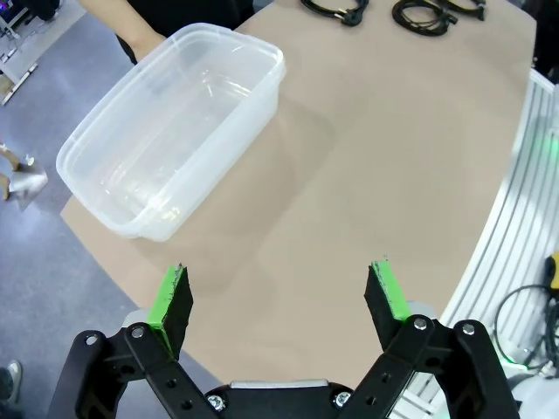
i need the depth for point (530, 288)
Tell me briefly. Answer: I'd say 0.499 metres.
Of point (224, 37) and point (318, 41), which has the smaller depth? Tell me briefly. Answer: The nearer one is point (224, 37).
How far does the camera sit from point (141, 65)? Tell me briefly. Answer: Approximately 0.428 metres.
